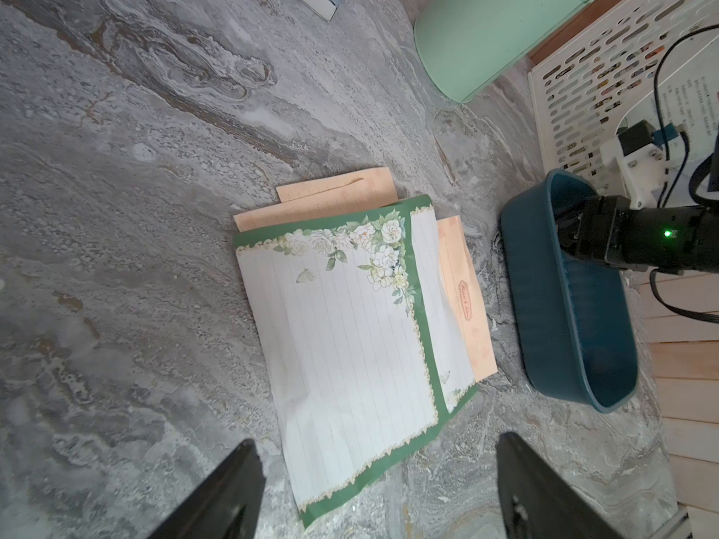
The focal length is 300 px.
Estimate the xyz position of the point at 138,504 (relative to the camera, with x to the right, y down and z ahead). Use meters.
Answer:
(-0.104, 0.104, 0.148)

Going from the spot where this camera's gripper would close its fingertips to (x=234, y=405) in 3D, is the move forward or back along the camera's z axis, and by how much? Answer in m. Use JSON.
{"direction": "forward", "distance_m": 0.082}

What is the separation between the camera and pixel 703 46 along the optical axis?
0.312m

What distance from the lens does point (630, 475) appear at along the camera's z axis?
0.412 meters

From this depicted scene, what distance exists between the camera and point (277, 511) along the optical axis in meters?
0.175

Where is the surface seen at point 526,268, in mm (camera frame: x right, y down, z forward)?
(180, -1, 312)

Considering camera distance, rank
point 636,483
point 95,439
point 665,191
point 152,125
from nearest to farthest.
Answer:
point 95,439 < point 152,125 < point 665,191 < point 636,483

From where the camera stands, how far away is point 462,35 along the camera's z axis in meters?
0.286

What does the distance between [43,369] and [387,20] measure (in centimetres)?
36.9

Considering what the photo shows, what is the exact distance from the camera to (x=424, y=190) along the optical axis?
11.54 inches

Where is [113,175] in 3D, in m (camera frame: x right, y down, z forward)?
(-0.129, -0.046, 0.170)

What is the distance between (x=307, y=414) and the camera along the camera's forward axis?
186 millimetres

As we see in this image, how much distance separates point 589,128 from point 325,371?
464mm

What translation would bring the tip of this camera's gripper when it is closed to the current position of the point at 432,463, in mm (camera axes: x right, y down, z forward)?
(53, 94, 142)

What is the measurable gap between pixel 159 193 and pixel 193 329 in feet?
0.242

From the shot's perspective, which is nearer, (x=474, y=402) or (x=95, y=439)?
(x=95, y=439)

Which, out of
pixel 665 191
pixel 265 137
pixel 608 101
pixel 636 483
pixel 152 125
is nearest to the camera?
pixel 152 125

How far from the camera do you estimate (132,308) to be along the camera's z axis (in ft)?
0.532

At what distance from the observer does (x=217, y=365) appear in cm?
17.6

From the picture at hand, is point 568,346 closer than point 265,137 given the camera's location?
No

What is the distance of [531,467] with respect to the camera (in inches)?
2.82

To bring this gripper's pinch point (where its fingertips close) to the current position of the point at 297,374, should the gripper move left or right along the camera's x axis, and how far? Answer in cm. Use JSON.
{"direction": "left", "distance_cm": 4.4}

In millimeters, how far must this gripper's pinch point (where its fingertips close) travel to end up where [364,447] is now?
120

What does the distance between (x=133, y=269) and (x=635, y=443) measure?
2.187ft

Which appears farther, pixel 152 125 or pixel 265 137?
pixel 265 137

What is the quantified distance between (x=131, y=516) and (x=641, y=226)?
43.1 cm

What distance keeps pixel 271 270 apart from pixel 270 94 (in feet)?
0.415
